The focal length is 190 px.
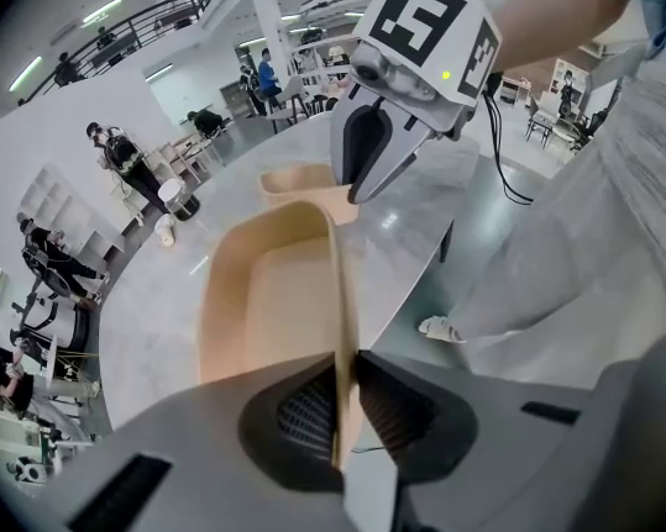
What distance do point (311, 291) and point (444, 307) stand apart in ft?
3.204

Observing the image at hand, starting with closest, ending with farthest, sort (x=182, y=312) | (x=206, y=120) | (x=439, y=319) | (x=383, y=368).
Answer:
1. (x=383, y=368)
2. (x=182, y=312)
3. (x=439, y=319)
4. (x=206, y=120)

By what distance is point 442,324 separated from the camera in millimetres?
762

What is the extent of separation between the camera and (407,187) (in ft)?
1.056

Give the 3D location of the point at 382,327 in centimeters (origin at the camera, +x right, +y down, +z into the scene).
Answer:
(5.9, 7.5, 21.3)

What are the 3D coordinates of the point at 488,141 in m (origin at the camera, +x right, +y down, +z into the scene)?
(2.051, -1.692, 1.722)

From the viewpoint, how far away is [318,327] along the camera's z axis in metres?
0.136

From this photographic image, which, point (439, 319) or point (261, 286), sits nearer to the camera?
point (261, 286)

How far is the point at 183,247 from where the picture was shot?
0.390 meters

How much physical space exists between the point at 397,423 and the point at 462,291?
1087 mm

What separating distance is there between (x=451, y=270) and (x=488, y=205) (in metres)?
0.766

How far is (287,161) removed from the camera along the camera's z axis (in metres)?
0.474

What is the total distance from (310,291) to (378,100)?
0.172 m

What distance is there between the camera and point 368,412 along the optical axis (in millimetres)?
89

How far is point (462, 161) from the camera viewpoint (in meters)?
0.335

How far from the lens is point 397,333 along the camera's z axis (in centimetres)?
87.8

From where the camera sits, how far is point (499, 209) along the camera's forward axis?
111.9 cm

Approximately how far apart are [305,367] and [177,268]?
438 millimetres

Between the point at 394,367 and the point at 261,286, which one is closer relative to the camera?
the point at 394,367

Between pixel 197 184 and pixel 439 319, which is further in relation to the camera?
pixel 197 184

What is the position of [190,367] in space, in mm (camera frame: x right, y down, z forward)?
(-227, 159, 239)

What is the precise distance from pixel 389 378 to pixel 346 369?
0.090 feet

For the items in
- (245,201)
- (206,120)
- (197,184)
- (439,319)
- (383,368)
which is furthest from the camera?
(206,120)
